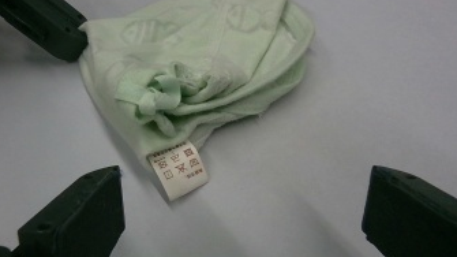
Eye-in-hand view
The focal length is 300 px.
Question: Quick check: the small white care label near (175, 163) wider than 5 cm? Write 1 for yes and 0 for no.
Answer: 0

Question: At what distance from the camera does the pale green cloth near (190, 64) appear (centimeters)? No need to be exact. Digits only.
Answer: 14

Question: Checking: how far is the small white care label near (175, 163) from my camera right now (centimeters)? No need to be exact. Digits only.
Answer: 13

